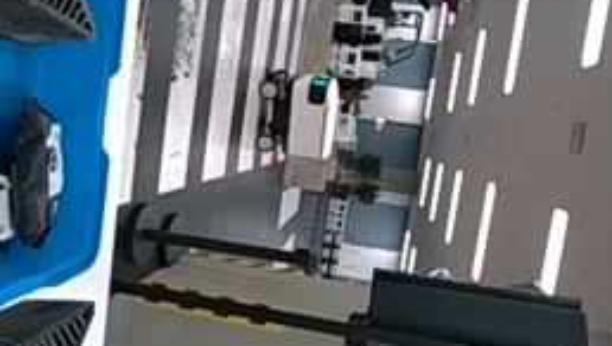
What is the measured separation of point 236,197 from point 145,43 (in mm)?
2286

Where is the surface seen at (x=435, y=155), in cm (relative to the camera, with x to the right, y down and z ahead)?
(235.6, -32.8, 958.6)

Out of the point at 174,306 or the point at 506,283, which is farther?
the point at 506,283

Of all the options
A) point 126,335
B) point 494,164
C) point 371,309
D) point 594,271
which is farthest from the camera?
point 494,164

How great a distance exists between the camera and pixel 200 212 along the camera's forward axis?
353.7 centimetres

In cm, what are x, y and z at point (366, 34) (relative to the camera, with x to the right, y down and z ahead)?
(105.5, -245.8, 914.2)

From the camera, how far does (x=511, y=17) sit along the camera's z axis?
698.3cm

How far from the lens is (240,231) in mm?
4821

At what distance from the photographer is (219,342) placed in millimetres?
2585

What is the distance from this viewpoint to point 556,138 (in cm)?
470.0

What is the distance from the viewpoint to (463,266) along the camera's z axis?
684.5cm

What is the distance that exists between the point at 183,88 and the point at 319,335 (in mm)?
1534

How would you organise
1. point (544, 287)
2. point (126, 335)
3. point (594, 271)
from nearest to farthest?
point (126, 335) < point (594, 271) < point (544, 287)

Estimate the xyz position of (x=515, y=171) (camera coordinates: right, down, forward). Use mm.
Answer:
(2241, -13, 5635)

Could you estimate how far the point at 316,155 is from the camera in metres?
4.924

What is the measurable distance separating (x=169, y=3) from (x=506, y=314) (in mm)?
2048

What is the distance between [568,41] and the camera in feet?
15.792

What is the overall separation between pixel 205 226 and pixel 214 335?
1241 mm

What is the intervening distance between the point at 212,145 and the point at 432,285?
2.156 metres

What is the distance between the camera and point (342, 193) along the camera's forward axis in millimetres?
10394

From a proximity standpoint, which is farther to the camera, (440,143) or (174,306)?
(440,143)

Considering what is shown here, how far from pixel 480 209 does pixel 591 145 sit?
2813 millimetres

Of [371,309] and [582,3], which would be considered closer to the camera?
[371,309]
